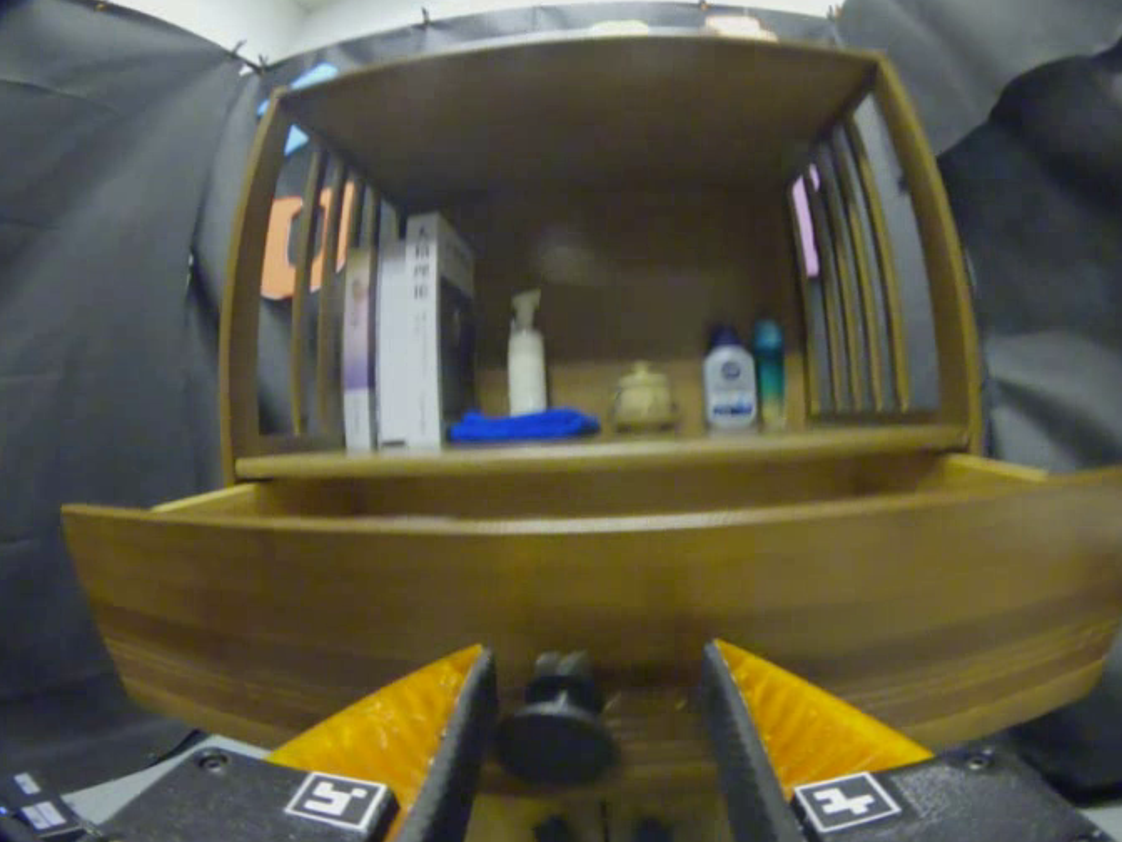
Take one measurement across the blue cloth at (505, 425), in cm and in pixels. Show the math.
Actual size ≈ 13.6 cm
Edges: (449, 428), (596, 422)
Apparent size = √((596 − 449)² + (428 − 422)²) = 147 px
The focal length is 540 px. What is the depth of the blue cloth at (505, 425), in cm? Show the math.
Distance from the camera = focal length × actual size ÷ apparent size = 540 × 13.6 ÷ 147 = 50.0 cm
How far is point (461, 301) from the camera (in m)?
0.578
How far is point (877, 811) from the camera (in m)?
0.056
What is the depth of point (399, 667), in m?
0.148
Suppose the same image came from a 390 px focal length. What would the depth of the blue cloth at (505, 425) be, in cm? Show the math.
Distance from the camera = focal length × actual size ÷ apparent size = 390 × 13.6 ÷ 147 = 36.1 cm
